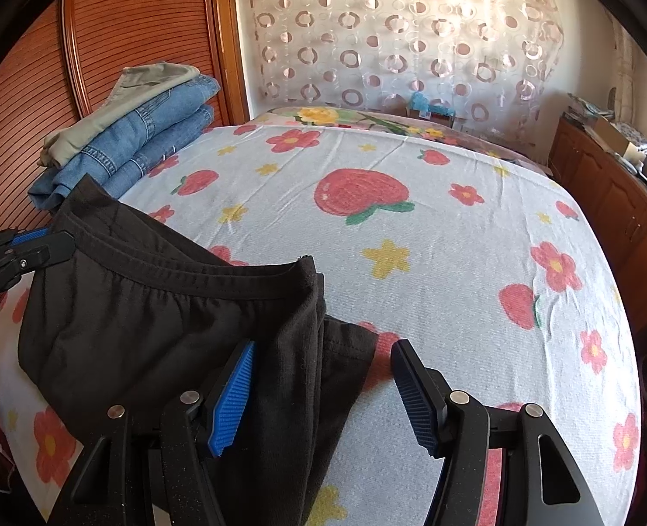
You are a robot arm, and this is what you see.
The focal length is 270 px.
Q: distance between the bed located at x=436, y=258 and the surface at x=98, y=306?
approx. 20.5 centimeters
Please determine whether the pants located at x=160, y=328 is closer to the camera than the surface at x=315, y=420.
no
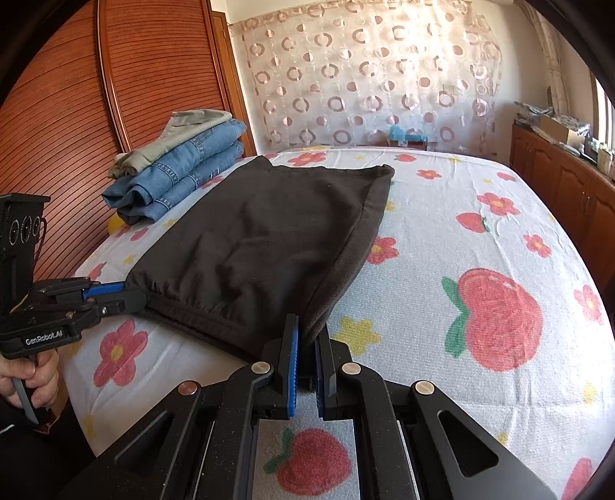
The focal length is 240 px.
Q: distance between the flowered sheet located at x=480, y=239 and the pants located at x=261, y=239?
approx. 18.7 centimeters
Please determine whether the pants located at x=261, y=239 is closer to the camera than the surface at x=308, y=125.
yes
